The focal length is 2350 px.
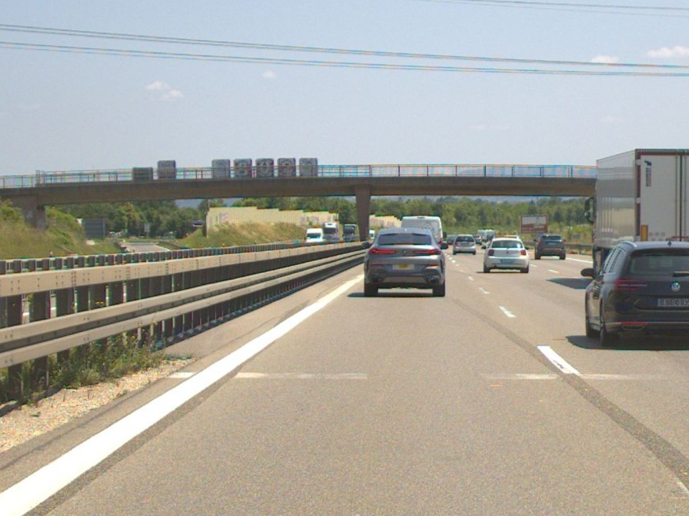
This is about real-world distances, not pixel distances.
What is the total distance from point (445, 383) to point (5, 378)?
15.4 ft

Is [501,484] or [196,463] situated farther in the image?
[196,463]

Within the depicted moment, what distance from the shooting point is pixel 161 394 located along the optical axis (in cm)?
2141

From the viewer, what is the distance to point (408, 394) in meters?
21.3

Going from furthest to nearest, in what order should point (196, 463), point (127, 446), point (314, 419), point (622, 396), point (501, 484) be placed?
point (622, 396) > point (314, 419) > point (127, 446) > point (196, 463) > point (501, 484)

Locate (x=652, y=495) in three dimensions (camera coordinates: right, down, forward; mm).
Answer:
(1760, 1354, 13418)

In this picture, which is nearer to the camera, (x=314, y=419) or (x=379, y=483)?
(x=379, y=483)

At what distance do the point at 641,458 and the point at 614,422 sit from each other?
110 inches

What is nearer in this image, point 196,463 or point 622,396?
point 196,463

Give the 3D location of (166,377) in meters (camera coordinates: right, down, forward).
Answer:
(-1.82, 1.21, 24.16)

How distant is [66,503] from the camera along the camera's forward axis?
1313cm

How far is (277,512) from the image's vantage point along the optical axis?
12632 millimetres

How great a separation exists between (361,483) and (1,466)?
7.98 ft

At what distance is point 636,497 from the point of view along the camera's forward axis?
13.2 metres

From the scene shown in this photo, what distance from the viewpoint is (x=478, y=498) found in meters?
13.2

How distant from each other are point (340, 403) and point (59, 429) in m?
3.02

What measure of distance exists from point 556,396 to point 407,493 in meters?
7.71

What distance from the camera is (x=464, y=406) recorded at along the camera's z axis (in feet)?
65.0

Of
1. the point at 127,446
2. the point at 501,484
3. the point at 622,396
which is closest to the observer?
the point at 501,484

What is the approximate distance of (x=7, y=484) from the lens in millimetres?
13931

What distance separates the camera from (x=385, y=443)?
16626 millimetres

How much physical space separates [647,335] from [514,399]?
953 centimetres

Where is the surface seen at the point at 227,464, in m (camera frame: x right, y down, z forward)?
(-0.75, 1.32, 15.15)
